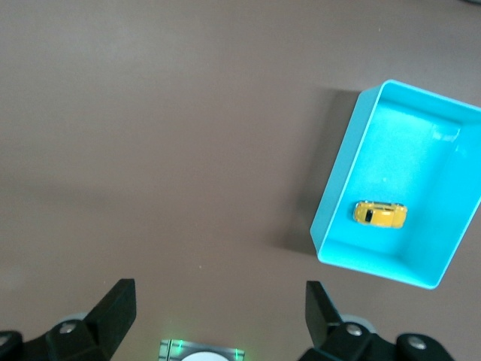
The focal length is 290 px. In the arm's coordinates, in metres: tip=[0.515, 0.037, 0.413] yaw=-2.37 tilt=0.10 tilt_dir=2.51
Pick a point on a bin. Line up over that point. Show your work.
Bin: at (337, 190)
Spot straight below the gripper: (230, 166)
Offset right in the image ≈ 0.179 m
Offset up in the image ≈ -0.027 m
Image right, in the arm's axes = (cos(yaw), sin(yaw)) = (cos(-2.37), sin(-2.37)) = (-0.717, -0.697)
Image up, in the arm's axes = (-sin(yaw), cos(yaw)) = (0.697, -0.717)
Move = offset right × image right + offset up × image up = 0.179 × (-0.717, -0.697) + (-0.027) × (0.697, -0.717) = (-0.147, -0.105) m
New position = tip + move = (0.515, 0.037) + (-0.147, -0.105) = (0.368, -0.068) m
Distance to move = √((-0.147)² + (-0.105)²) = 0.181 m
Lined up already (within 0.02 m)? 0.181 ≥ 0.02, so no
